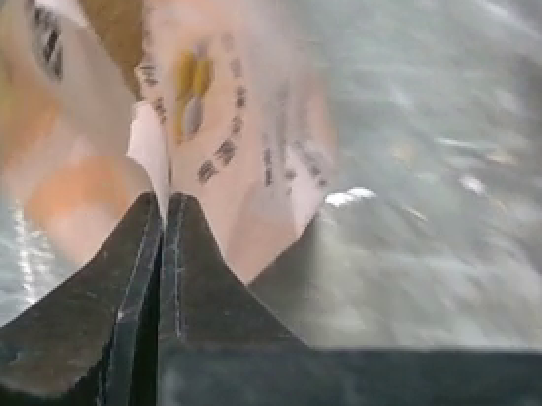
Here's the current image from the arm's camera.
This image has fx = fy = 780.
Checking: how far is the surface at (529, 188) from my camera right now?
around 331 mm

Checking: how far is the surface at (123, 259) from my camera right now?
around 109 mm

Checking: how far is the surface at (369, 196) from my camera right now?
around 331 mm

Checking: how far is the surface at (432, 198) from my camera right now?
around 330 mm

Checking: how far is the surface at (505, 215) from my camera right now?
around 327 mm

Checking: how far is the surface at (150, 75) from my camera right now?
around 147 mm

